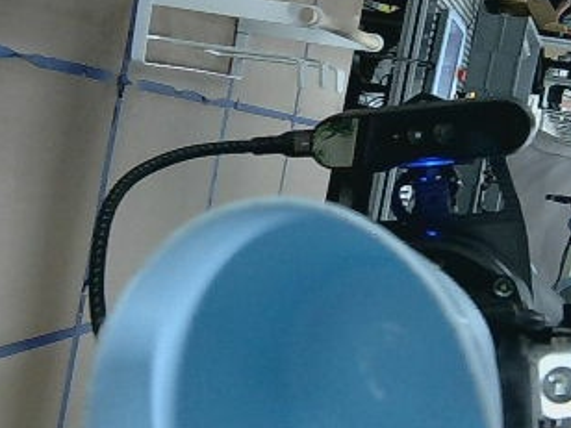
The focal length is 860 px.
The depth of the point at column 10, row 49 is 657 millimetres.
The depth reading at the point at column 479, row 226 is 319 millimetres.
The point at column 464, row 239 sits 313 millimetres from the camera.
